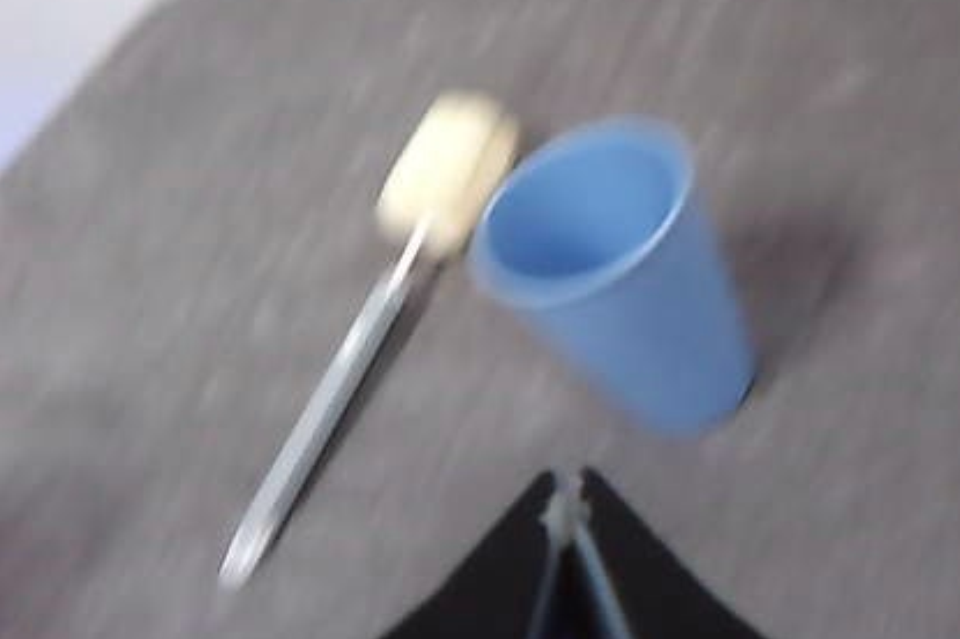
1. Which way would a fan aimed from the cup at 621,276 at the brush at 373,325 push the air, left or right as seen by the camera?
left
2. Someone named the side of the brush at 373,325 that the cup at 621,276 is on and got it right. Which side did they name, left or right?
right
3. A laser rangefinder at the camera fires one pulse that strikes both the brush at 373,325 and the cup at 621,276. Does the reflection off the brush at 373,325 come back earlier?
no
